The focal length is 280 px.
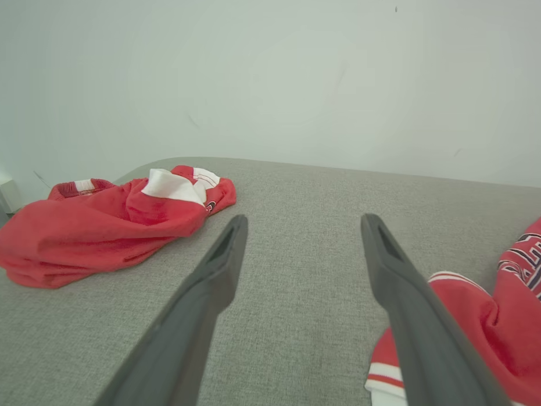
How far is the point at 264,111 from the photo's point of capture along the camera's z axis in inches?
24.27

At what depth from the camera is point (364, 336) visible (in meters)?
0.193

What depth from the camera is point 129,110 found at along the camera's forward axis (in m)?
0.674

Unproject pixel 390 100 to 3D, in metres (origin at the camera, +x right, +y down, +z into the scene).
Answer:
(0.245, -0.208, 0.552)

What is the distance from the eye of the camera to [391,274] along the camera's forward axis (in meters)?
0.076

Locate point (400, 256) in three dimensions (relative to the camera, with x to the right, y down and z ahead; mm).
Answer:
(40, 17, 81)

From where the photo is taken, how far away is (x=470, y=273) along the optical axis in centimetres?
23.4

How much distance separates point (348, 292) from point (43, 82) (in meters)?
0.817

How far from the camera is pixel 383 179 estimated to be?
414 mm

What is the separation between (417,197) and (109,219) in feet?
1.148

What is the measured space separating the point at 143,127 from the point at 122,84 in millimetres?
96

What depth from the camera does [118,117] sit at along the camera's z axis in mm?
687

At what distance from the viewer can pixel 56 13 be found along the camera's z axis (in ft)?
1.997

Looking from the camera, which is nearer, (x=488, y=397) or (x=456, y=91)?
(x=488, y=397)

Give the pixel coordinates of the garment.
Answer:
(538,319)

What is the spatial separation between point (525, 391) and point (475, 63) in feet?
1.899

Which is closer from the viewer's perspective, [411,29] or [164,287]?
[164,287]

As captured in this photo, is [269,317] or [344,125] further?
[344,125]
